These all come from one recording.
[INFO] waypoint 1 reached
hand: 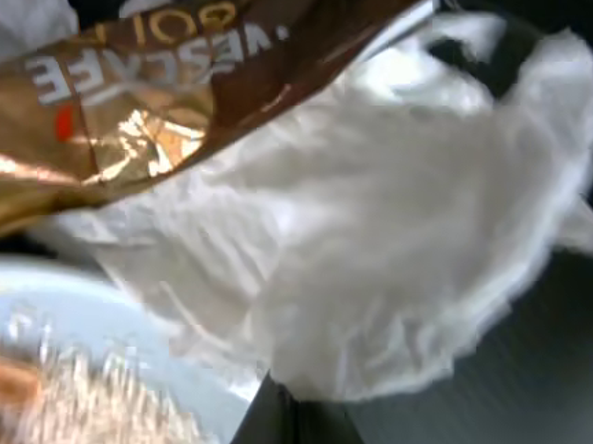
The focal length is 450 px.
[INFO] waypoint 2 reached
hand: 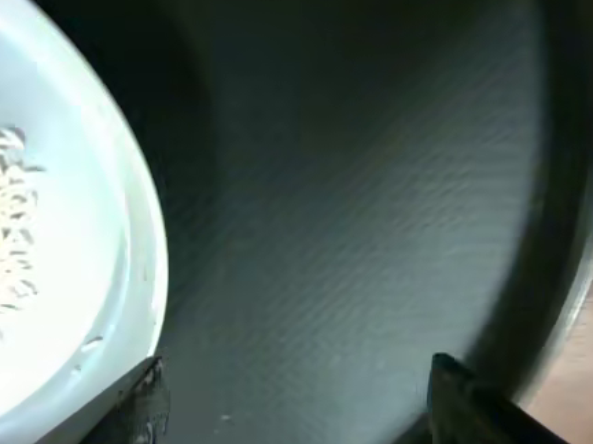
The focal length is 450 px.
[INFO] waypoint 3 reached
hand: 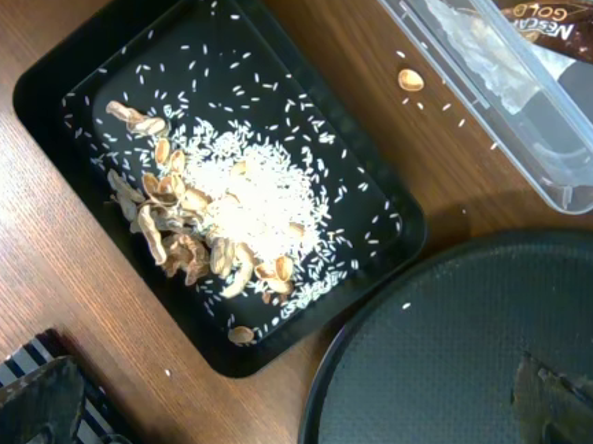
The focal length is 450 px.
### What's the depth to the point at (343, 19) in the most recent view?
I'd say 35 cm.

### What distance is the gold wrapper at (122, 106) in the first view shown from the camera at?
It's 12 cm away.

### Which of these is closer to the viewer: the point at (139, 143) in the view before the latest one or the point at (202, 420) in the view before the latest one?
It's the point at (139, 143) in the view before the latest one.

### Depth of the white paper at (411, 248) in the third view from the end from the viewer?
Maybe 13 cm.

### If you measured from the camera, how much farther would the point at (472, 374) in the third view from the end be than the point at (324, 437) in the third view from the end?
Approximately 9 cm.

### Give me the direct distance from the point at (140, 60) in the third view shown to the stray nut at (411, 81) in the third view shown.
Estimated: 21 cm.

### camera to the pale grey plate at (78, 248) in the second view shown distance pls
Somewhere near 15 cm.

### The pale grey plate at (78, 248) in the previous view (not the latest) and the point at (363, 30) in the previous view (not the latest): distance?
Just about 12 cm.

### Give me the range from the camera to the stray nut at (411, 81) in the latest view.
Around 34 cm.

